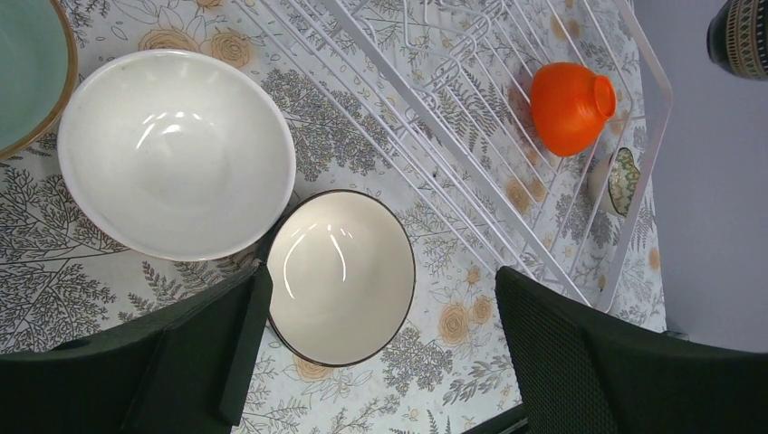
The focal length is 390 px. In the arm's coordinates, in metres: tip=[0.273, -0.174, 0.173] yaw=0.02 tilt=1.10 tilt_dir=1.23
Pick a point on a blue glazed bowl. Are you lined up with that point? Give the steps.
Blue glazed bowl: at (38, 50)
Spot straight below the gripper: (255, 266)
Offset right in the picture ≈ -0.122 m
Offset up in the picture ≈ 0.106 m
Picture right, in the arm's axes = (cos(yaw), sin(yaw)) = (cos(0.02), sin(0.02)) = (1.000, 0.020)
Picture up, in the arm's axes = (-sin(yaw), cos(yaw)) = (-0.020, 1.000)
Move = offset right * picture right + offset up * picture up = -0.122 * (1.000, 0.020) + 0.106 * (-0.020, 1.000) = (-0.124, 0.104) m
Target = tip + move = (0.273, -0.174) + (-0.124, 0.104) = (0.149, -0.070) m
Length of the move = sqrt((-0.124)^2 + 0.104^2) = 0.162 m
Lined up (within 0.02 m)? 0.162 >= 0.02, so no
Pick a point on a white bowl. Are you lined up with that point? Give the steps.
White bowl: at (177, 154)
Spot straight below the gripper: (255, 266)
Offset right in the picture ≈ -0.056 m
Offset up in the picture ≈ 0.072 m
Picture right, in the arm's axes = (cos(yaw), sin(yaw)) = (cos(0.02), sin(0.02)) = (1.000, 0.020)
Picture up, in the arm's axes = (-sin(yaw), cos(yaw)) = (-0.020, 1.000)
Move = offset right * picture right + offset up * picture up = -0.056 * (1.000, 0.020) + 0.072 * (-0.020, 1.000) = (-0.057, 0.071) m
Target = tip + move = (0.273, -0.174) + (-0.057, 0.071) = (0.216, -0.103) m
Length of the move = sqrt((-0.057)^2 + 0.071^2) = 0.091 m
Lined up (within 0.02 m)? 0.091 >= 0.02, so no
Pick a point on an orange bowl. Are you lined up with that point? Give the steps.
Orange bowl: at (571, 92)
Spot straight below the gripper: (255, 266)
Offset right in the picture ≈ 0.308 m
Offset up in the picture ≈ 0.186 m
Picture right, in the arm's axes = (cos(yaw), sin(yaw)) = (cos(0.02), sin(0.02)) = (1.000, 0.020)
Picture up, in the arm's axes = (-sin(yaw), cos(yaw)) = (-0.020, 1.000)
Move = offset right * picture right + offset up * picture up = 0.308 * (1.000, 0.020) + 0.186 * (-0.020, 1.000) = (0.304, 0.192) m
Target = tip + move = (0.273, -0.174) + (0.304, 0.192) = (0.577, 0.018) m
Length of the move = sqrt(0.304^2 + 0.192^2) = 0.360 m
Lined up (within 0.02 m)? 0.360 >= 0.02, so no
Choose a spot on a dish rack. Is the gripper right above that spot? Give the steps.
Dish rack: at (441, 58)
Spot straight below the gripper: (255, 266)
Offset right in the picture ≈ 0.181 m
Offset up in the picture ≈ 0.215 m
Picture right, in the arm's axes = (cos(yaw), sin(yaw)) = (cos(0.02), sin(0.02)) = (1.000, 0.020)
Picture up, in the arm's axes = (-sin(yaw), cos(yaw)) = (-0.020, 1.000)
Move = offset right * picture right + offset up * picture up = 0.181 * (1.000, 0.020) + 0.215 * (-0.020, 1.000) = (0.177, 0.219) m
Target = tip + move = (0.273, -0.174) + (0.177, 0.219) = (0.450, 0.045) m
Length of the move = sqrt(0.177^2 + 0.219^2) = 0.282 m
Lined up (within 0.02 m)? 0.282 >= 0.02, so no
